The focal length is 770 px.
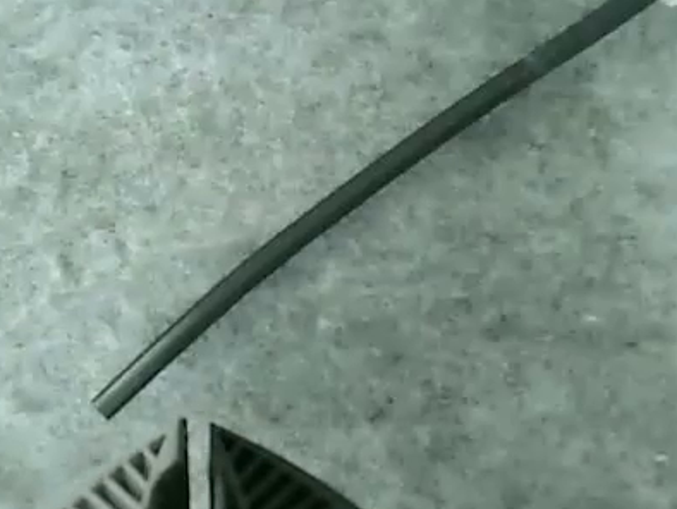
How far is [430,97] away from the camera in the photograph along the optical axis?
0.158 m

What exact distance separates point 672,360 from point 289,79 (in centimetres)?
9.2

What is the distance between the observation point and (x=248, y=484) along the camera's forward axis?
0.107m

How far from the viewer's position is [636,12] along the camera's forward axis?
0.156 m

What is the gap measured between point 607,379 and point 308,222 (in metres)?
0.065

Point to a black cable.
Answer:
(377, 176)

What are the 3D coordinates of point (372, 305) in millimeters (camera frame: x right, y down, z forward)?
(7, 10, 152)

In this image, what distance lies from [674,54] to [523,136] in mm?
34

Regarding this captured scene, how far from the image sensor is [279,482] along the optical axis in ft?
0.351

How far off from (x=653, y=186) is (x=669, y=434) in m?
0.048

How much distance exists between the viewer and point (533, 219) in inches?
6.14

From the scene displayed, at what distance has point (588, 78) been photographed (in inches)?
6.32

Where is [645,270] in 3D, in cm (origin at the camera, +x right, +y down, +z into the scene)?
(5.9, 0.3, 15.6)

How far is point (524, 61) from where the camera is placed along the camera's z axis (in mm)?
158

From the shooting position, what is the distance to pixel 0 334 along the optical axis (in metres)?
0.146
